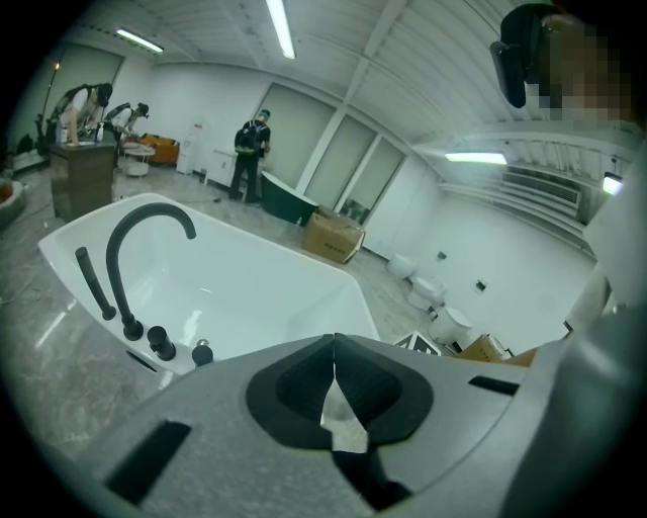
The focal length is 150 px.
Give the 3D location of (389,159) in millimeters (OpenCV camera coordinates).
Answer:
(1402, -2310, 3043)

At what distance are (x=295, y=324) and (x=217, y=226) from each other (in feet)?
2.538

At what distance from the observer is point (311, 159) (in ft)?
9.421

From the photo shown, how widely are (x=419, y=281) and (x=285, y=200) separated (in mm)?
2822

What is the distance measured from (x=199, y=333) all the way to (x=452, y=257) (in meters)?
3.939

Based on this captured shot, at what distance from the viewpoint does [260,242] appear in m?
0.790

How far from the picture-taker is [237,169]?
2210 millimetres

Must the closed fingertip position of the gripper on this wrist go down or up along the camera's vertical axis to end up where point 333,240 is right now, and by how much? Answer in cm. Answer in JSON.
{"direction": "up", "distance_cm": 32.1}

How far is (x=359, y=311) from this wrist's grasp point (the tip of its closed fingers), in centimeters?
72.4

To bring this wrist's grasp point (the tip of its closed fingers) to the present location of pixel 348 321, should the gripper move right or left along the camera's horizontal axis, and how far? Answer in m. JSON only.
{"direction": "right", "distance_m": 0.096}

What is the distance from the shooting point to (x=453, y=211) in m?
3.001

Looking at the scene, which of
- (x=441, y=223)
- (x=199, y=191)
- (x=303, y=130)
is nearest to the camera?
(x=199, y=191)

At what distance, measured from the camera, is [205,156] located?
238.7 centimetres

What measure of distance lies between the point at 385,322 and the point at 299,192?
2.977 meters

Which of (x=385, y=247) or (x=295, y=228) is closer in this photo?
(x=295, y=228)

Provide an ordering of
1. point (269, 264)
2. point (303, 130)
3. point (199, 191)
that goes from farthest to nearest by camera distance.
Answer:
point (303, 130) > point (199, 191) > point (269, 264)

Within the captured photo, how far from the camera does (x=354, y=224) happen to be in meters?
2.371

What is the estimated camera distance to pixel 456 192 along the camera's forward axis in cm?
297.4

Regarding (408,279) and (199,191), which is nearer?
(199,191)

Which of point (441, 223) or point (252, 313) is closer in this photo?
point (252, 313)

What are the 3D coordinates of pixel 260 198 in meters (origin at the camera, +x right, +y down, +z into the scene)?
(-1.429, -1.240, 2.880)

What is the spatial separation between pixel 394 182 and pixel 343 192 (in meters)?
1.273

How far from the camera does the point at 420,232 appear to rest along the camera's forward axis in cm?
375.6

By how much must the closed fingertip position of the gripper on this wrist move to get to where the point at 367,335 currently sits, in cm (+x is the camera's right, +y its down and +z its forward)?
(16.8, 30.2, 53.9)

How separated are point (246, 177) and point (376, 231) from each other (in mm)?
3132

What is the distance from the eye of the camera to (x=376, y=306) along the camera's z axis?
1.943 m

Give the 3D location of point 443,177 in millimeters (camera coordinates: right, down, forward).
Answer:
(2913, -2075, 3090)
